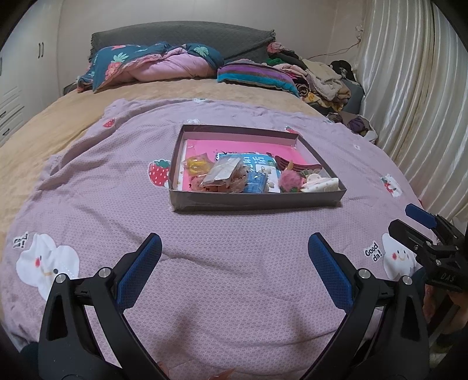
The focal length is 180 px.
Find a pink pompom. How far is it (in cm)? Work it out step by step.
Location: (290, 181)
Endpoints: (278, 180), (303, 180)
Size in pixels = 303 - 278 = 25 px
True size: about 4.2 cm
Depth = focal length * true size / size in pixels = 180 * 4.2 / 25 = 30.2 cm
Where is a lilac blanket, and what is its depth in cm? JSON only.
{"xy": [236, 293], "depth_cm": 17.3}
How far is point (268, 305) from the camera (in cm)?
16.5
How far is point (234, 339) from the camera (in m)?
0.131
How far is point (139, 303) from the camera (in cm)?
14.5
